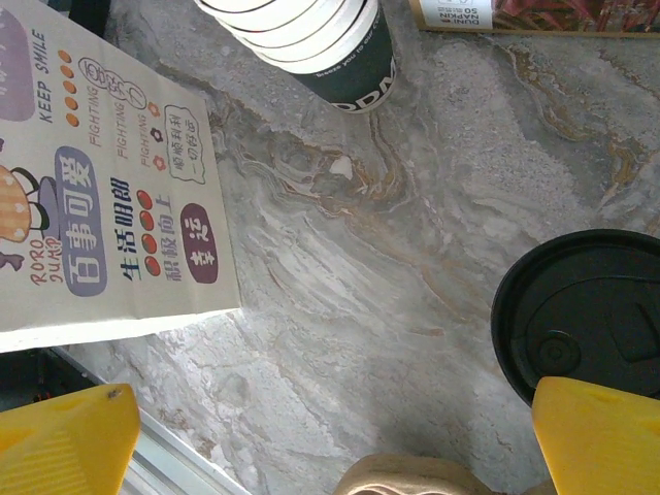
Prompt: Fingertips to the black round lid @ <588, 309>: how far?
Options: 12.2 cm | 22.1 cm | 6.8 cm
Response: 12.2 cm

